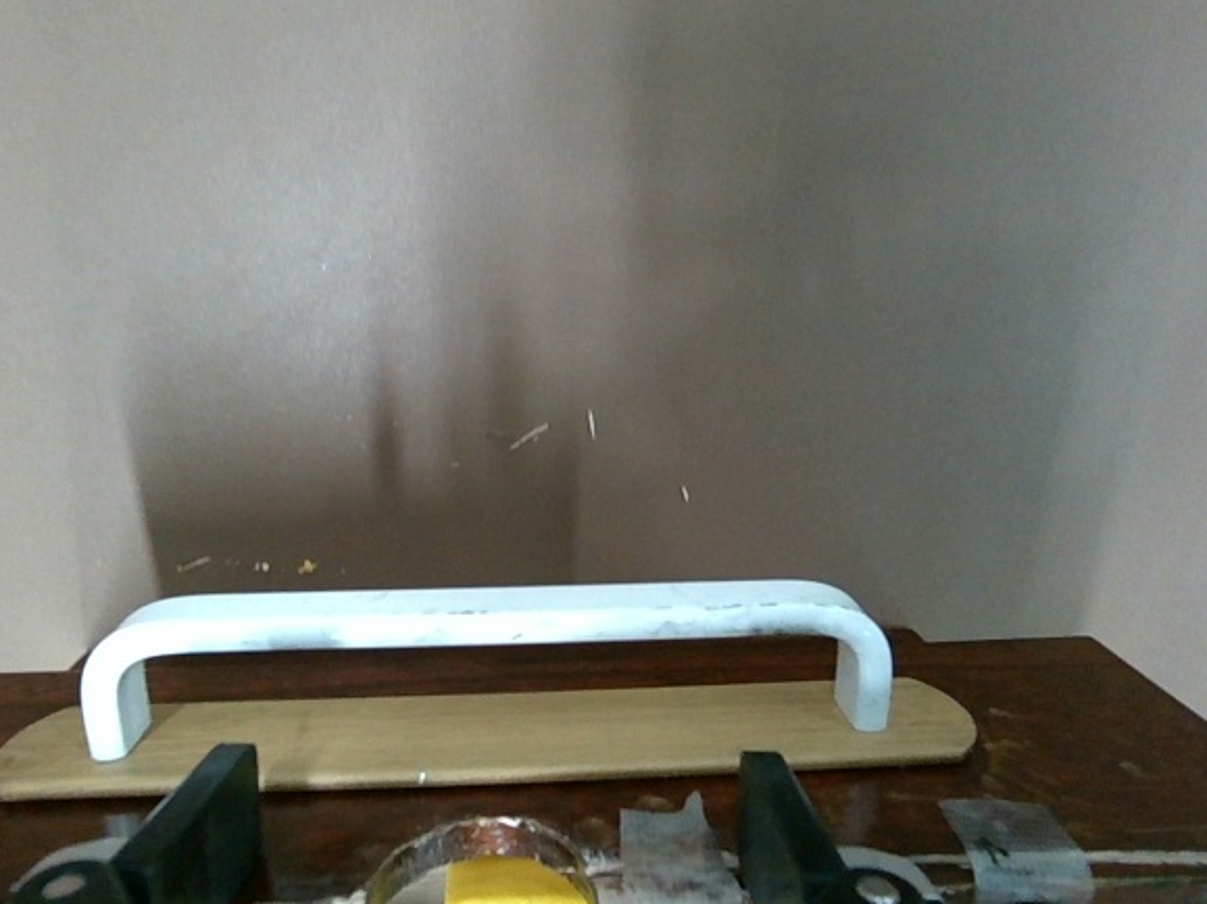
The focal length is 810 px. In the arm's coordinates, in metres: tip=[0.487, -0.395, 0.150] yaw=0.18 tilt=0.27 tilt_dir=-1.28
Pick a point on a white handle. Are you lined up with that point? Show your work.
White handle: pixel (478, 634)
Spot straight below the gripper: (507, 484)
Gap right in the image ≈ -0.003 m
Gap up in the image ≈ 0.021 m (measured parallel to the ground, though from here the point appears below the landing spot)
Image right, in the arm's axes = (cos(yaw), sin(yaw)) = (cos(0.18), sin(0.18)) = (0.984, 0.179)
Image up, in the arm's axes = (-sin(yaw), cos(yaw)) = (-0.179, 0.984)
Move = gap right · image right + gap up · image up = -0.003 · (0.984, 0.179) + 0.021 · (-0.179, 0.984) = (-0.007, 0.020) m
New position = tip + move = (0.487, -0.395) + (-0.007, 0.020) = (0.480, -0.375) m
Distance to move = √((-0.007)² + 0.020²) = 0.021 m
Lined up (within 0.02 m)? 0.021 ≥ 0.02, so no
